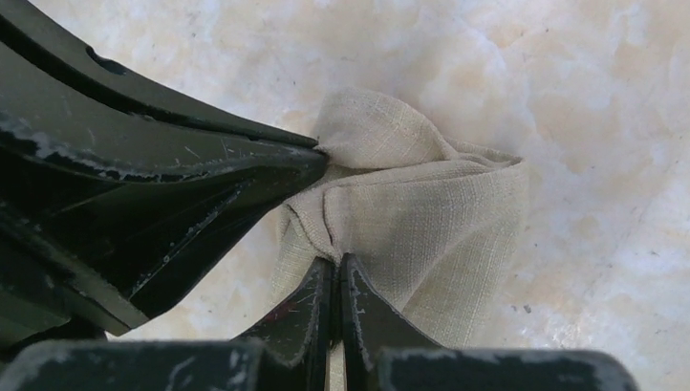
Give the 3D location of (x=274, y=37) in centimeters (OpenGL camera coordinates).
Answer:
(-3.2, 7.3, -19.2)

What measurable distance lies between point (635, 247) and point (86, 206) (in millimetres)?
175

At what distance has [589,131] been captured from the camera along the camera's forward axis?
157mm

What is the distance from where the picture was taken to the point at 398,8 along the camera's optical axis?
178mm

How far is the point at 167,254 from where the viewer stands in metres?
0.112

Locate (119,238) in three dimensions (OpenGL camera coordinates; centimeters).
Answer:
(-5.5, -1.1, -10.2)

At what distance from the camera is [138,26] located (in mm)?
212

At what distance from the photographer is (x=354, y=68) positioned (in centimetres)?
18.2

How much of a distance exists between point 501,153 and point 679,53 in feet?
0.240

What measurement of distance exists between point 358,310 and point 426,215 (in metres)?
0.055

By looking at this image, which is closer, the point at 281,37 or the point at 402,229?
the point at 402,229

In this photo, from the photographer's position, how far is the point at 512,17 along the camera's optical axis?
0.166 meters

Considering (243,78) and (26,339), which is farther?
(243,78)

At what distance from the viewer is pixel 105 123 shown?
0.258 ft

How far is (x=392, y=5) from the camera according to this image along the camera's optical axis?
7.05 inches

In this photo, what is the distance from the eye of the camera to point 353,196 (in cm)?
14.2

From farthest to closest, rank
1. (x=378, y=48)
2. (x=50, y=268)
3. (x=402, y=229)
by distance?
(x=378, y=48), (x=402, y=229), (x=50, y=268)

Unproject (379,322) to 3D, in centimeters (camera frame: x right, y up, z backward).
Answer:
(0.7, -2.7, -8.6)

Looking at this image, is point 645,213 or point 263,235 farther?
point 263,235

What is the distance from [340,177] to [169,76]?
110 mm

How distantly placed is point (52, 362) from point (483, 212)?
128 mm

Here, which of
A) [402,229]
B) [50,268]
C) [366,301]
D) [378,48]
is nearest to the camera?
[50,268]

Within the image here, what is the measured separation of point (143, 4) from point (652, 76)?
23.1 cm
